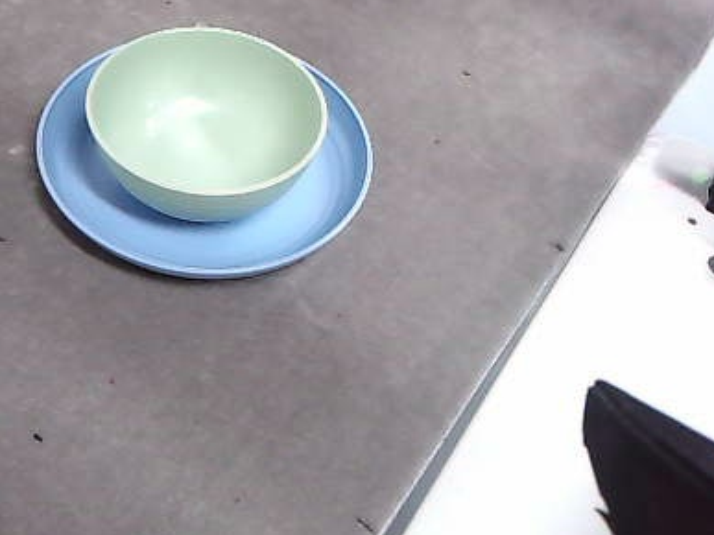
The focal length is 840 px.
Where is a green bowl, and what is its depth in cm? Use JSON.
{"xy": [209, 118], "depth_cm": 53.0}
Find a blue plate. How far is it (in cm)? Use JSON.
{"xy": [294, 225], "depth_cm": 49.2}
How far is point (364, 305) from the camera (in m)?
0.473
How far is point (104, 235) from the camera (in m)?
0.469
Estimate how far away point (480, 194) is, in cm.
54.0
